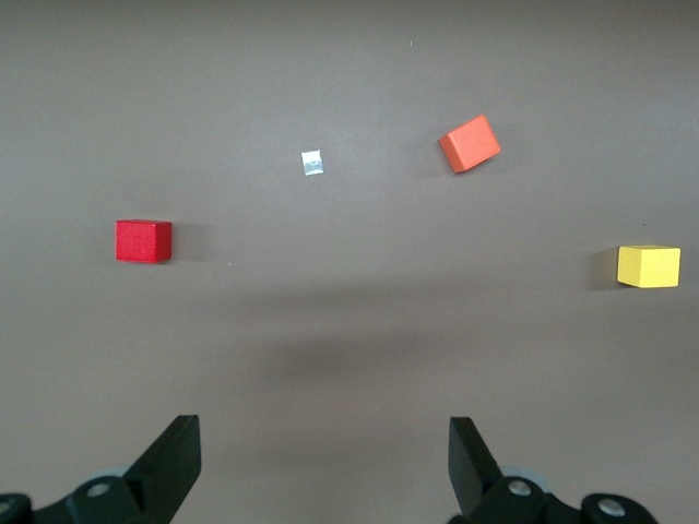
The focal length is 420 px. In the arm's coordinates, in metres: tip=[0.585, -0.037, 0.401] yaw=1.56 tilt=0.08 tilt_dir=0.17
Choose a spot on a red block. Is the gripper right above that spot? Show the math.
Red block: pixel (470, 144)
Going straight down, the gripper lands at: (341, 264)
Gap right in the image ≈ 0.156 m
Gap up in the image ≈ 0.146 m
Image right, in the arm's axes = (cos(yaw), sin(yaw)) = (cos(1.56), sin(1.56)) = (0.011, 1.000)
Image up, in the arm's axes = (-sin(yaw), cos(yaw)) = (-1.000, 0.011)
Move = gap right × image right + gap up × image up = 0.156 × (0.011, 1.000) + 0.146 × (-1.000, 0.011) = (-0.144, 0.158) m
Goal = tip + move = (0.585, -0.037) + (-0.144, 0.158) = (0.441, 0.121) m
Length of the move = √((-0.144)² + 0.158²) = 0.214 m
Lined up (within 0.02 m)? 0.214 ≥ 0.02, so no
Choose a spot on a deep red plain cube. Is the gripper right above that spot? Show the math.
Deep red plain cube: pixel (144, 240)
Going straight down, the gripper lands at: (341, 264)
Gap right in the image ≈ -0.234 m
Gap up in the image ≈ 0.041 m
Image right, in the arm's axes = (cos(yaw), sin(yaw)) = (cos(1.56), sin(1.56)) = (0.011, 1.000)
Image up, in the arm's axes = (-sin(yaw), cos(yaw)) = (-1.000, 0.011)
Move = gap right × image right + gap up × image up = -0.234 × (0.011, 1.000) + 0.041 × (-1.000, 0.011) = (-0.044, -0.234) m
Goal = tip + move = (0.585, -0.037) + (-0.044, -0.234) = (0.541, -0.271) m
Length of the move = √((-0.044)² + (-0.234)²) = 0.238 m
Lined up (within 0.02 m)? 0.238 ≥ 0.02, so no
